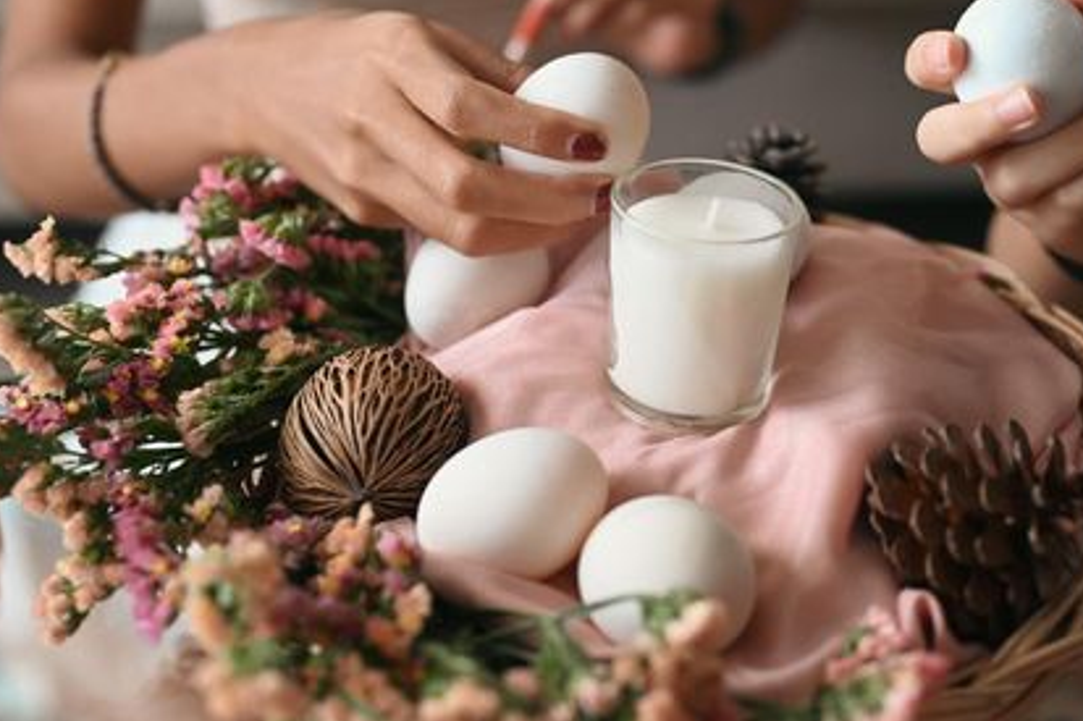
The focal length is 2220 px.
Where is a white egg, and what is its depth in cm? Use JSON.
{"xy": [515, 502], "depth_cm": 62.1}
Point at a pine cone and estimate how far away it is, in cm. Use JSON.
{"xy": [982, 523], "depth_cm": 61.5}
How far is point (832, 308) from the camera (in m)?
0.698
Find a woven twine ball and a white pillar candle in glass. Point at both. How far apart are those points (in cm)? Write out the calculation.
Woven twine ball: pixel (368, 433), depth: about 64.2 cm
White pillar candle in glass: pixel (698, 289), depth: about 64.8 cm
Offset across the image: about 10.5 cm
Depth offset = 64.8 - 64.2 = 0.6 cm
Distance = sqrt(offset across the image^2 + depth offset^2) = sqrt(10.5^2 + 0.6^2) = 10.5 cm
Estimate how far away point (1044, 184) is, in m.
0.670
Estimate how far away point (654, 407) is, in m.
0.675
